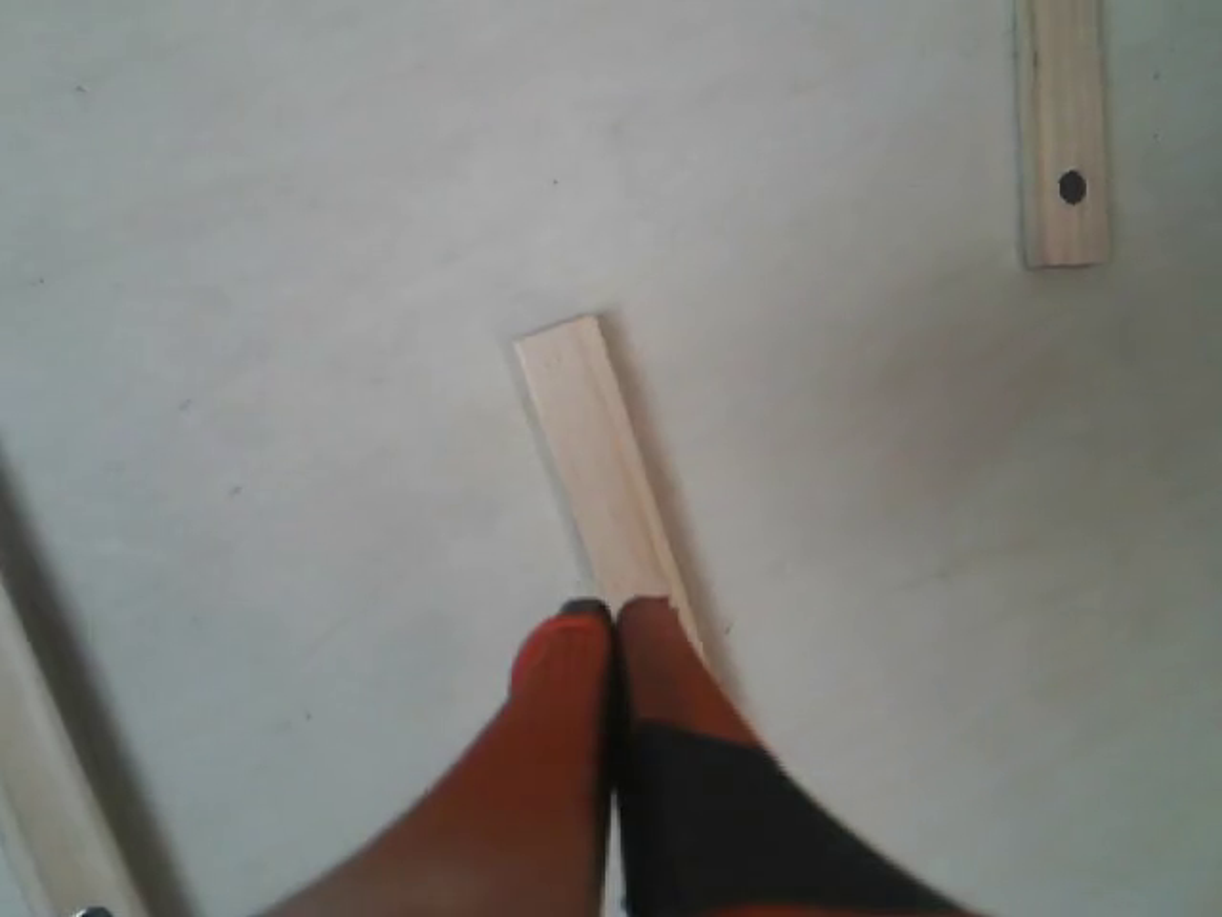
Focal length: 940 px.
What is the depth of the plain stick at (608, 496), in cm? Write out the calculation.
Physical size ≈ 1.7 cm
Edges: (570, 509), (648, 483)
Apparent size = √((648 − 570)² + (509 − 483)²) = 82 px
Distance from the camera = focal length × physical size / apparent size = 940 × 1.7 / 82 = 19.5 cm
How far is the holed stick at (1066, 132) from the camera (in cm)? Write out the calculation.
Physical size ≈ 2.1 cm
Edges: (1019, 134), (1108, 132)
Apparent size = √((1108 − 1019)² + (134 − 132)²) = 89 px
Distance from the camera = focal length × physical size / apparent size = 940 × 2.1 / 89 = 22.2 cm
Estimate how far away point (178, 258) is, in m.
0.177
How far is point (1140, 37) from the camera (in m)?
0.218
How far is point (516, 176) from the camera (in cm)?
19.0
